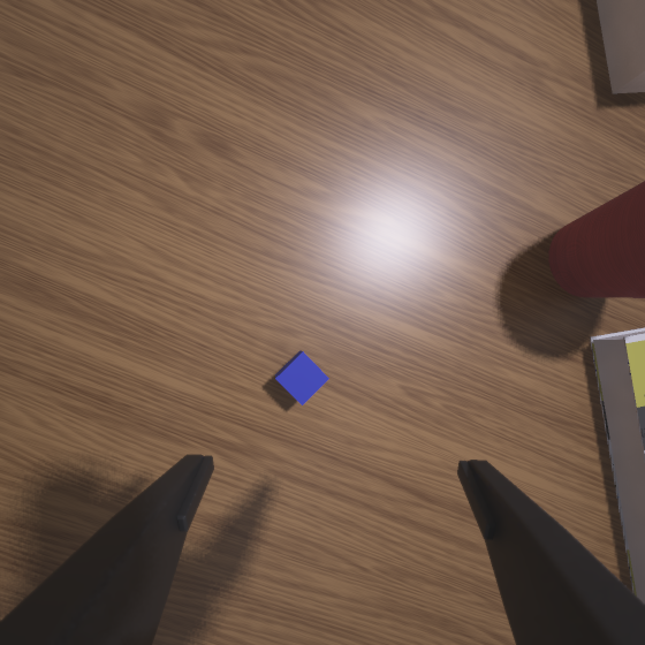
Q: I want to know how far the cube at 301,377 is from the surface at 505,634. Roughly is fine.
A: About 213 mm, straight-line.
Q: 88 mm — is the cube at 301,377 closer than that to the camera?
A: no
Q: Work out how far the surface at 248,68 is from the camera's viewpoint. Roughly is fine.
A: Roughly 227 mm.
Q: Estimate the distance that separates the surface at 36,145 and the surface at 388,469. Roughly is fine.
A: It comes to 278 mm.
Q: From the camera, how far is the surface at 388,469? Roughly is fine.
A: Looks like 228 mm.
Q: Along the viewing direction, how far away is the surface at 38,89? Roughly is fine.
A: Roughly 209 mm.
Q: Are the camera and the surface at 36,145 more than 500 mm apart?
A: no
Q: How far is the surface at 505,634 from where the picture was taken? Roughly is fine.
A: Roughly 234 mm.
